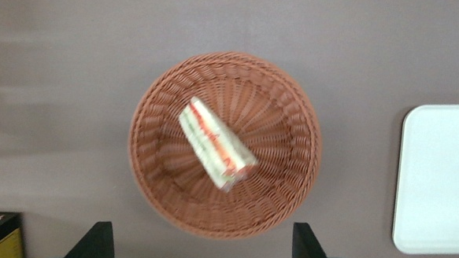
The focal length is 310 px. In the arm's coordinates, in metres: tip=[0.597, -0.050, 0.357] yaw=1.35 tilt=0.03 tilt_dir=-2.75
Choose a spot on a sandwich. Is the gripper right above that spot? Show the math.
Sandwich: pixel (214, 145)
Going straight down, the gripper lands at: (221, 141)
Error right in the image ≈ -0.010 m
Error up in the image ≈ -0.005 m
Image right, in the arm's axes = (cos(yaw), sin(yaw)) = (cos(1.35), sin(1.35)) = (0.219, 0.976)
Image up, in the arm's axes = (-sin(yaw), cos(yaw)) = (-0.976, 0.219)
Move = error right × image right + error up × image up = -0.010 × (0.219, 0.976) + (-0.005) × (-0.976, 0.219) = (0.003, -0.011) m
Target = tip + move = (0.597, -0.050) + (0.003, -0.011) = (0.600, -0.061) m
Distance to move = √(0.003² + (-0.011)²) = 0.011 m
Lined up (within 0.02 m)? 0.011 < 0.02, so yes
